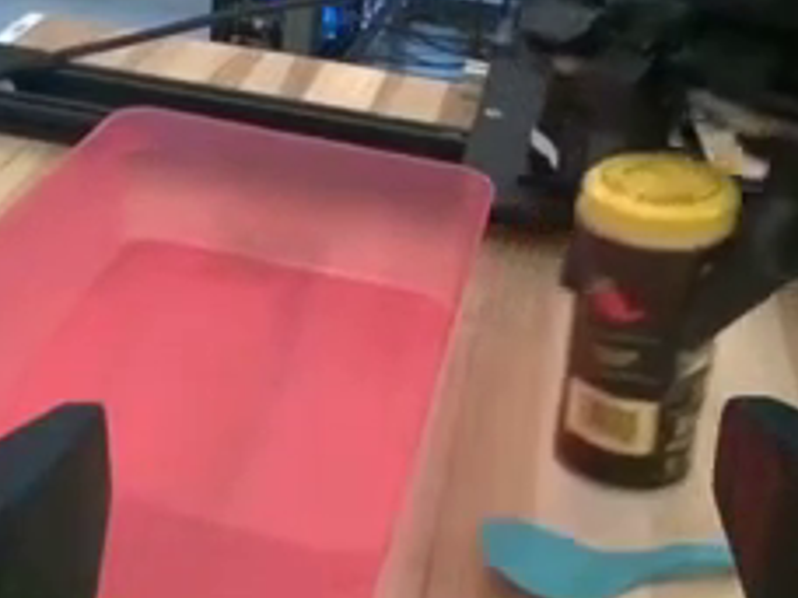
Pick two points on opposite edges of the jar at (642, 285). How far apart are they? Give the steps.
True span ≈ 12.0 cm
Opposite edges: (607, 484), (668, 147)
Span in pixels = √((668 − 607)² + (484 − 147)²) = 342 px
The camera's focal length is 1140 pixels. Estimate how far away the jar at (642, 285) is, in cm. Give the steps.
Depth = focal length × true span ÷ span in pixels = 1140 × 12.0 ÷ 342 = 40.0 cm
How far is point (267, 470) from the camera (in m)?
0.439
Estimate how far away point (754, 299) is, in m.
0.370
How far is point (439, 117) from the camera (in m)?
0.735
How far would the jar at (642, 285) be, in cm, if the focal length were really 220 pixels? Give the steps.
Depth = focal length × true span ÷ span in pixels = 220 × 12.0 ÷ 342 = 7.7 cm
